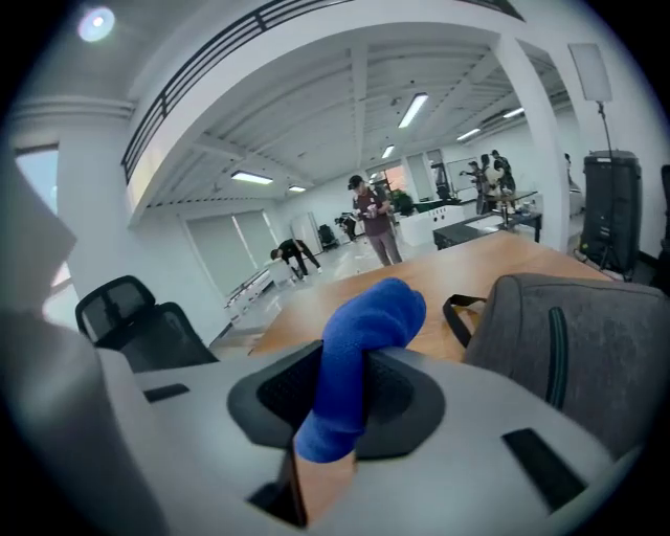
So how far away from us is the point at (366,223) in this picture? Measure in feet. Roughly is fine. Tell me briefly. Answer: The depth is 6 feet.
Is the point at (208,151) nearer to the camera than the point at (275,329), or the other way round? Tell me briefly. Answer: The point at (275,329) is nearer.
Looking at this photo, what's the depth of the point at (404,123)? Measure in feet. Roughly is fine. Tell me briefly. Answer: The depth is 7 feet.
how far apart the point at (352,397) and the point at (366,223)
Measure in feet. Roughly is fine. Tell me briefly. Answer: It's about 6 feet.
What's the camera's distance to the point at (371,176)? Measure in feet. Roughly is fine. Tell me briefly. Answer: Roughly 16 feet.
